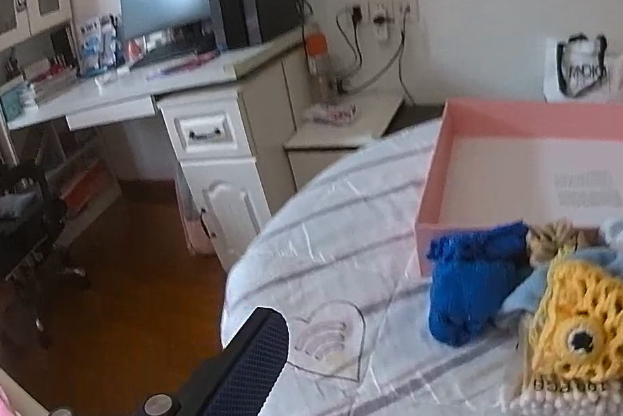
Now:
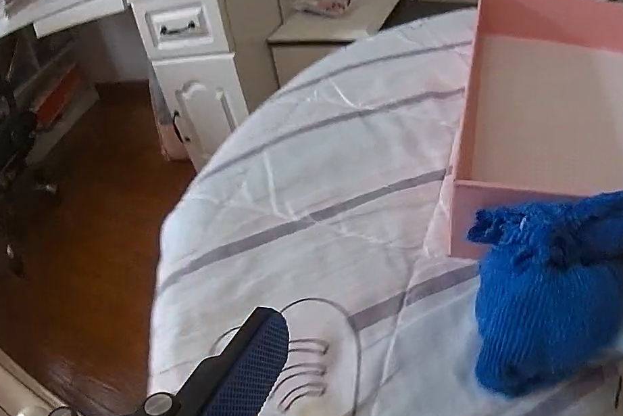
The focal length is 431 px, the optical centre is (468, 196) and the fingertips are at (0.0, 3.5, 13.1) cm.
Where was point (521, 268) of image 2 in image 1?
[447, 262]
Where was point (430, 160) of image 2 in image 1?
[410, 224]
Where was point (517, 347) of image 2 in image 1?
[445, 303]
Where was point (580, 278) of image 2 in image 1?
[482, 267]
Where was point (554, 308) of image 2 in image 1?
[469, 285]
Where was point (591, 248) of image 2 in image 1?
[491, 253]
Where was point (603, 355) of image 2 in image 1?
[503, 316]
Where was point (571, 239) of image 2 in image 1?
[477, 248]
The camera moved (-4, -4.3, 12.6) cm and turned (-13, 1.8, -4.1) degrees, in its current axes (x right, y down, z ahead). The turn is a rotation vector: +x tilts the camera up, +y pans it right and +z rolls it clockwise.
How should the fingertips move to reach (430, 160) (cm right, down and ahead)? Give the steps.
Same point in image 1: (410, 224)
Lens distortion: small
With the camera's turn undone = (410, 224) rotated by (13, -1.8, 4.1) degrees = (397, 121)
Shift in y = 121 − 160 = -39 px
Pixels from centre = 121 − 196 = -75 px
Depth = (focal length × move down − pixels from centre × move ahead) ÷ shift = (431 × (-4.3) − (-75) × 12.6) ÷ (-39) = (-1853.3 − (-945)) ÷ (-39) = -908.3 ÷ (-39) = 23.3 cm
Right of the camera = (x − centre x) × depth ÷ focal length = (430 − 468) × 23.3 ÷ 431 = -2.1 cm
Down from the camera = (y − centre y) × depth ÷ focal length = (160 − 196) × 23.3 ÷ 431 = -1.9 cm
Offset = (right, down, depth) − fingertips = (-2.1, -1.9, 23.3) − (0.0, 3.5, 13.1) = (-2.1, -5.4, 10.2) cm
Is that point where the fingertips would close? no
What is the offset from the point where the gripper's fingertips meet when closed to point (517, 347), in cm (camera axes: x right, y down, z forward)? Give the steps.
Same point in image 1: (445, 303)
Lens distortion: small
With the camera's turn undone = (445, 303) rotated by (13, -1.8, 4.1) degrees = (428, 201)
Shift in y = 201 − 347 = -146 px
Pixels from centre = 201 − 196 = 5 px
Depth = (focal length × move down − pixels from centre × move ahead) ÷ shift = (431 × (-4.3) − 5 × 12.6) ÷ (-146) = (-1853.3 − 63) ÷ (-146) = -1916.3 ÷ (-146) = 13.1 cm
Right of the camera ≈ 1.6 cm
Down from the camera ≈ 4.8 cm
Offset = (right, down, depth) − fingertips = (1.6, 4.8, 13.1) − (0.0, 3.5, 13.1) = (1.6, 1.3, 0.0) cm
Is that point where the fingertips would close? maybe
